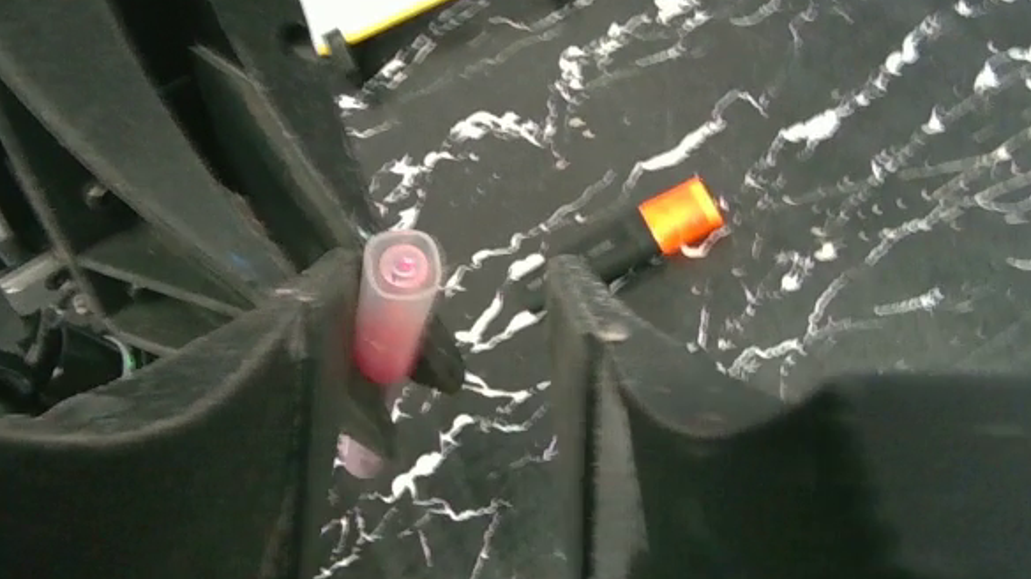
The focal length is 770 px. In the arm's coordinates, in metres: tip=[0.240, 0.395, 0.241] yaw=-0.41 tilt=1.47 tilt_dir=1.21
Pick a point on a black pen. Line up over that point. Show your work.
Black pen: pixel (631, 242)
Where the gripper would land: (679, 490)
Error right in the image ≈ -0.004 m
Error up in the image ≈ 0.113 m
Image right, in the arm's axes = (cos(yaw), sin(yaw)) = (cos(-0.41), sin(-0.41)) = (0.917, -0.399)
Image up, in the arm's axes = (-sin(yaw), cos(yaw)) = (0.399, 0.917)
Move = error right * image right + error up * image up = -0.004 * (0.917, -0.399) + 0.113 * (0.399, 0.917) = (0.041, 0.105) m
New position = tip + move = (0.240, 0.395) + (0.041, 0.105) = (0.281, 0.500) m
Distance to move = sqrt(0.041^2 + 0.105^2) = 0.113 m
Lined up to begin with (within 0.02 m)? 0.113 >= 0.02, so no
